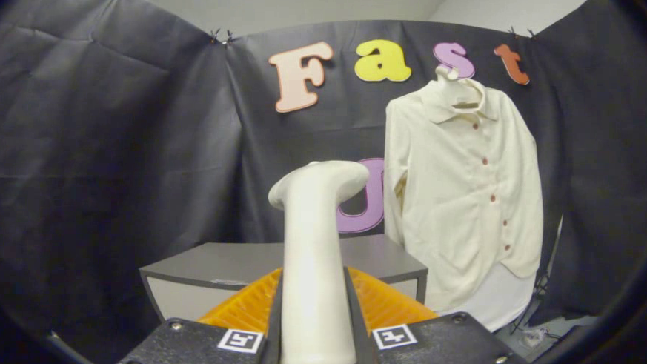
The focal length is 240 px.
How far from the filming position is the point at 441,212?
0.464m

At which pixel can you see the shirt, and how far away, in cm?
(468, 194), 46.7 cm

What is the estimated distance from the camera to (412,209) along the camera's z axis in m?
0.475

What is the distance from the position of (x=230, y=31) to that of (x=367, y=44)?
0.729 m

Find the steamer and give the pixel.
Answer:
[313, 261]

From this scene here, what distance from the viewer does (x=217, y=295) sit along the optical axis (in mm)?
334

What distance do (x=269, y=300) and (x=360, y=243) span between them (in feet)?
1.539

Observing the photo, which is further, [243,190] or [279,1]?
[279,1]

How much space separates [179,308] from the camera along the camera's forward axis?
336 mm

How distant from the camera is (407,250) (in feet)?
1.524

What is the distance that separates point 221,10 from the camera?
1.587 metres

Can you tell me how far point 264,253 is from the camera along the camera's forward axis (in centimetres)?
52.6

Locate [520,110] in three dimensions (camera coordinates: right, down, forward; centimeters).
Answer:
(91.2, -35.6, 79.5)

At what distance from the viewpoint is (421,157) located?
48.9cm

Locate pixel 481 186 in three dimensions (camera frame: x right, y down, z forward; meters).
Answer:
(0.356, 0.017, 0.467)

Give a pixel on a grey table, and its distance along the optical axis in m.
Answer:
(231, 265), 0.430 m

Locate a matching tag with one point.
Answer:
(394, 336)

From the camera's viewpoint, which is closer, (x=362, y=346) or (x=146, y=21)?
(x=362, y=346)

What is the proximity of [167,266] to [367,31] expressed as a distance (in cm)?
120.3

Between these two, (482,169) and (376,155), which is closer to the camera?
(482,169)

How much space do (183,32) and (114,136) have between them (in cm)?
55.1
